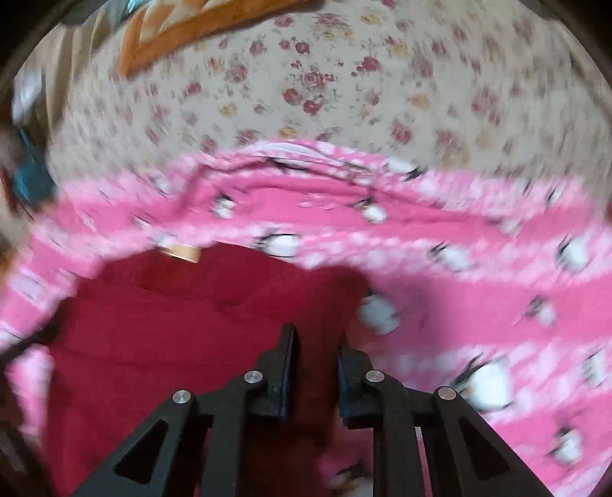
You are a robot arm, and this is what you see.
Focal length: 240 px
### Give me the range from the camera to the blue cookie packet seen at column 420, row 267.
not in view

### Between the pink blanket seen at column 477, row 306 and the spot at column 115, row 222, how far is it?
57.0 centimeters

